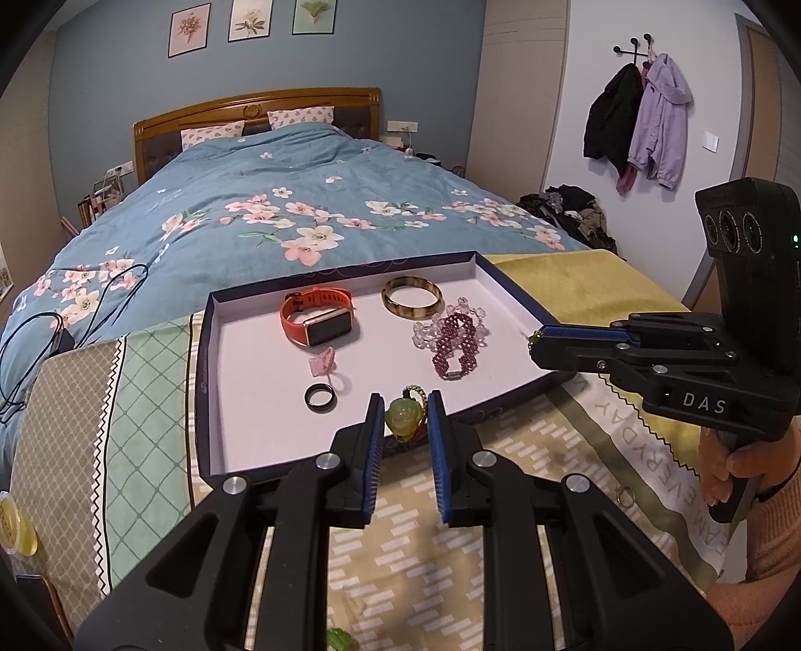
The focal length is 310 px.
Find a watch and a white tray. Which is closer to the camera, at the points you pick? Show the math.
Watch: pixel (321, 328), depth ≈ 24.4 cm
White tray: pixel (257, 374), depth ≈ 22.2 cm
Compare the depths: 22.2 < 24.4
Closer: white tray
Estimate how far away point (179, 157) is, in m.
1.26
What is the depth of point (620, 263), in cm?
47.0
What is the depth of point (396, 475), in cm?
17.4
